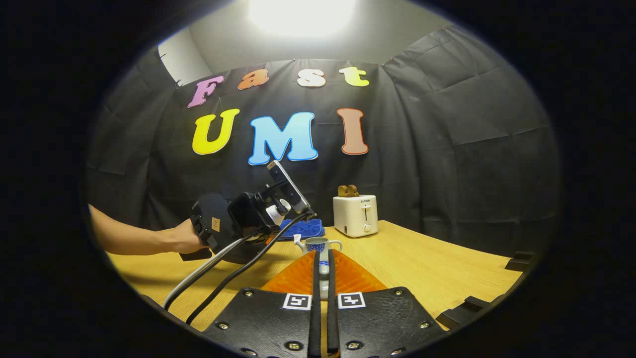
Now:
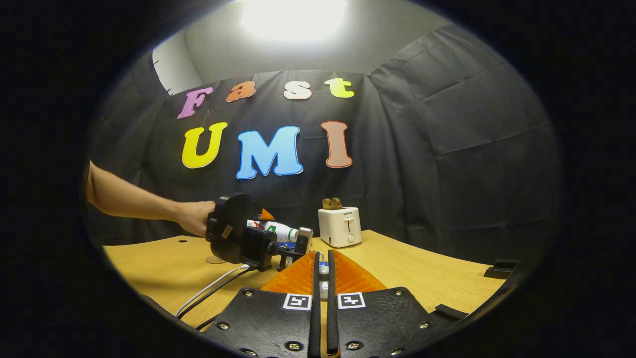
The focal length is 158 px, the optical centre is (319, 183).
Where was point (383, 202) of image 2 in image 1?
[399, 192]
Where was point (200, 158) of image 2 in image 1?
[211, 145]
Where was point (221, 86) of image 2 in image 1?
[232, 75]
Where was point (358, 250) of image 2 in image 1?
[374, 241]
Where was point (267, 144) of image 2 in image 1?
[281, 129]
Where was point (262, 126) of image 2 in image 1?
[275, 112]
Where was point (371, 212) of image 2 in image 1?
[387, 202]
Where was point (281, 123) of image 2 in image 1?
[296, 109]
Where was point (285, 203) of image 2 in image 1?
[298, 190]
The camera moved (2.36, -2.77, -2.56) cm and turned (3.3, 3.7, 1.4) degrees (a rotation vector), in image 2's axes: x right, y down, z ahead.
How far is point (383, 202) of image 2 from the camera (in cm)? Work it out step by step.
In image 1: (399, 192)
Lens distortion: too large to triangulate
Depth by eye ~ 78.2 cm
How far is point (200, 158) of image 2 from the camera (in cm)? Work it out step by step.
In image 1: (211, 145)
Lens distortion: too large to triangulate
Depth by eye ~ 70.5 cm
